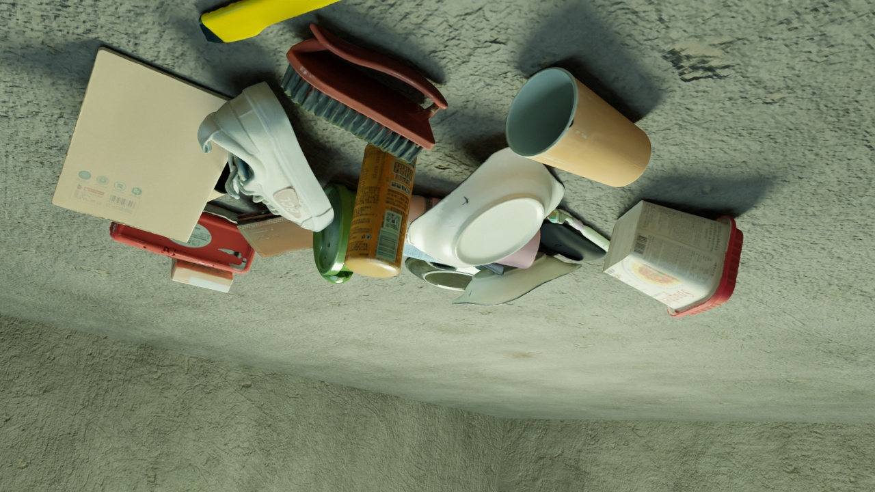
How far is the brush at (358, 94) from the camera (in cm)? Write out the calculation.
Edge pixels: (286, 56), (431, 129)
Physical size parallel to the image plane: about 14.2 cm
Apparent size = sqrt((431 - 286)^2 + (129 - 56)^2) = 162 px
Focal length: about 630 px
Depth = focal length * physical size / apparent size = 630 * 14.2 / 162 = 55.2 cm
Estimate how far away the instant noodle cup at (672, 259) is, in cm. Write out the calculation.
Edge pixels: (607, 252), (736, 277)
Physical size parallel to the image plane: about 15.8 cm
Apparent size = sqrt((736 - 607)^2 + (277 - 252)^2) = 131 px
Depth = focal length * physical size / apparent size = 630 * 15.8 / 131 = 76.0 cm
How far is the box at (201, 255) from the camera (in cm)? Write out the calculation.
Edge pixels: (111, 223), (253, 257)
Physical size parallel to the image plane: about 21.7 cm
Apparent size = sqrt((253 - 111)^2 + (257 - 223)^2) = 146 px
Depth = focal length * physical size / apparent size = 630 * 21.7 / 146 = 93.6 cm
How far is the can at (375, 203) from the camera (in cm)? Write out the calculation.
Edge pixels: (389, 153), (370, 277)
Physical size parallel to the image plane: about 13.2 cm
Apparent size = sqrt((389 - 370)^2 + (277 - 153)^2) = 125 px
Depth = focal length * physical size / apparent size = 630 * 13.2 / 125 = 66.5 cm
